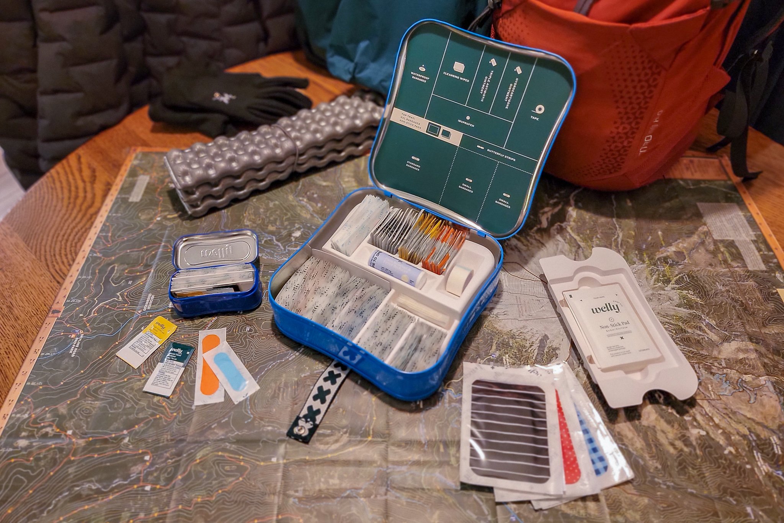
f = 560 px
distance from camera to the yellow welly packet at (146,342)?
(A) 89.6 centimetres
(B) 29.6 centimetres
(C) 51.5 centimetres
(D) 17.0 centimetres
(C)
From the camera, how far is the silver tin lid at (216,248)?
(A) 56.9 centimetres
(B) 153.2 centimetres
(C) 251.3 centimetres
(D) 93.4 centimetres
(A)
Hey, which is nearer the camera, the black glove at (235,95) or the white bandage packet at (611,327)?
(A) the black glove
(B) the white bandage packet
(B)
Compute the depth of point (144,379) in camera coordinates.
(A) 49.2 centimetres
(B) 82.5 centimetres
(A)
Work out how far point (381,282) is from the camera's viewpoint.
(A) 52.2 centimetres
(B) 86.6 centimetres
(A)
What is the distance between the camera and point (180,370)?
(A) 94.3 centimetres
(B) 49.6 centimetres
(B)
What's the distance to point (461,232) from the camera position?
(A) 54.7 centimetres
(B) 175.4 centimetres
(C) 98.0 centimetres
(A)
